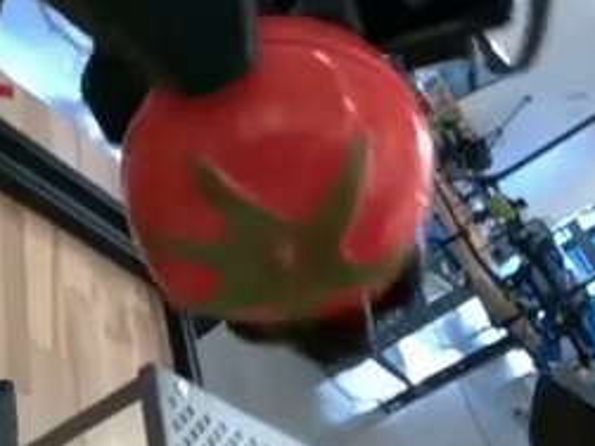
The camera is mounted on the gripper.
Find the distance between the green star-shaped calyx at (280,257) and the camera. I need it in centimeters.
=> The distance from the camera to the green star-shaped calyx at (280,257) is 12.0 cm.
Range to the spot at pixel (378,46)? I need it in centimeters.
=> Looking through the camera, the spot at pixel (378,46) is about 22.1 cm away.
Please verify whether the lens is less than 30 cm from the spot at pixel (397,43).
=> Yep
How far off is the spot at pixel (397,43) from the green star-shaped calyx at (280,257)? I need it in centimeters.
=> The distance of the green star-shaped calyx at (280,257) from the spot at pixel (397,43) is about 11.7 cm.
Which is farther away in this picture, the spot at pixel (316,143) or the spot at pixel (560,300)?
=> Between the spot at pixel (560,300) and the spot at pixel (316,143), the one that lies farther from the camera is the spot at pixel (560,300).
